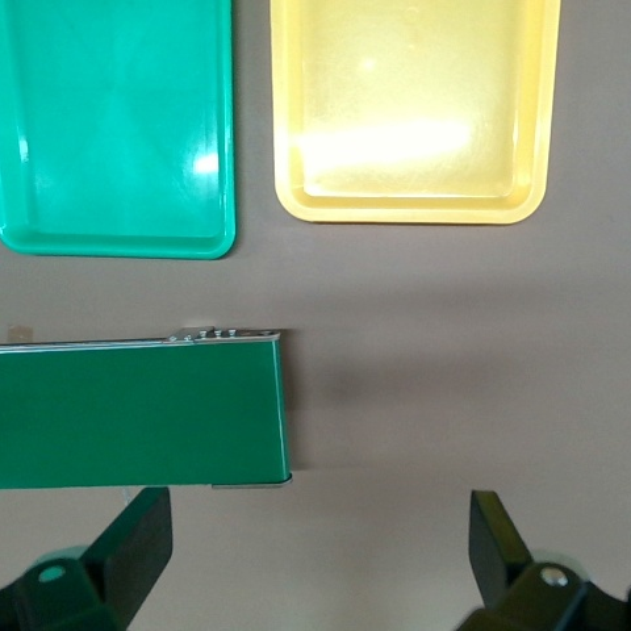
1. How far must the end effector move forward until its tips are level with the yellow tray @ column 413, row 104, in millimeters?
371
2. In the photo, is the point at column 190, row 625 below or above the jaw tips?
below
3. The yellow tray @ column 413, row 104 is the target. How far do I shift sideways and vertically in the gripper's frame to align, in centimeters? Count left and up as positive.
-6.8, 23.1
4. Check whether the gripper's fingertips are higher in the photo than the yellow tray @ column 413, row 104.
no
